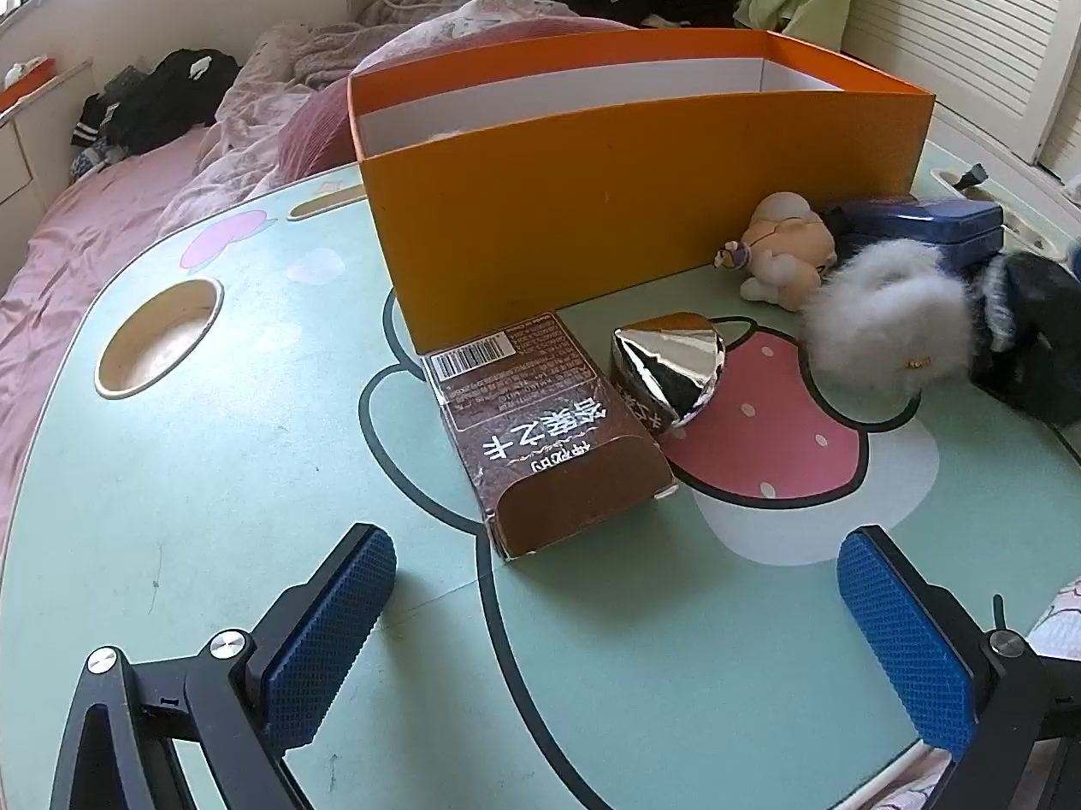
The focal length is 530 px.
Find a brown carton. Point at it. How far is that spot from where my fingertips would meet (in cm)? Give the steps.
Where the fingertips would meet: at (613, 519), depth ~ 13.1 cm
Brown carton: at (547, 441), depth ~ 11.3 cm
Forward = object depth - fingertip depth = 11.3 - 13.1 = -1.8 cm
Right of the fingertips ~ -1.4 cm
Down from the fingertips ~ -2.2 cm
Distance = sqrt(forward**2 + right**2 + down**2) = sqrt((-1.8)**2 + (-1.4)**2 + (-2.2)**2) = 3.2 cm
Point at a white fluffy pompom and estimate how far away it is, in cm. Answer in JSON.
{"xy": [890, 321], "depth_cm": 13.1}
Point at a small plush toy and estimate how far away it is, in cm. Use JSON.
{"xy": [786, 245], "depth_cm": 16.0}
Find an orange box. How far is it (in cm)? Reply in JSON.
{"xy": [641, 184], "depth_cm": 15.4}
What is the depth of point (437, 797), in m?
0.076
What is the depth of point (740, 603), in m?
0.108
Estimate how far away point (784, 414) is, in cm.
14.5
